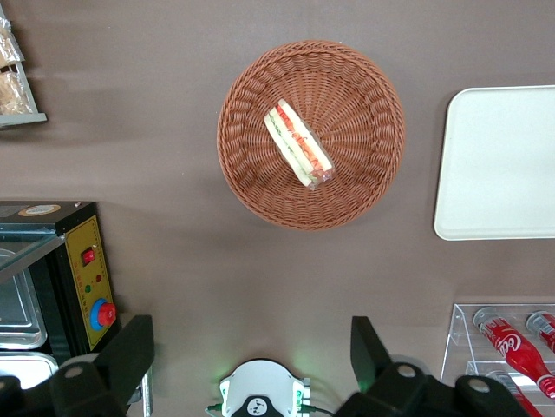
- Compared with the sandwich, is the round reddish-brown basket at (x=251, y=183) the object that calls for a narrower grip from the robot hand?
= no
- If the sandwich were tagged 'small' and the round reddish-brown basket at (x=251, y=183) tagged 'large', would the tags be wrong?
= no
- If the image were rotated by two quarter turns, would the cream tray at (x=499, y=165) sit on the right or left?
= left
